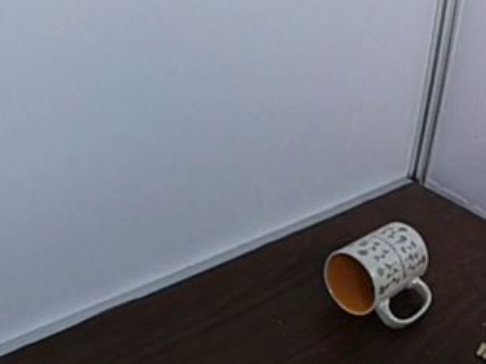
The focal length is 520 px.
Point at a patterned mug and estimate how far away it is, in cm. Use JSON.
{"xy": [384, 262], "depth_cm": 63.0}
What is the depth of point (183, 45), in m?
0.58
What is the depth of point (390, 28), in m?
0.80
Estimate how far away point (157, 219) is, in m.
0.67
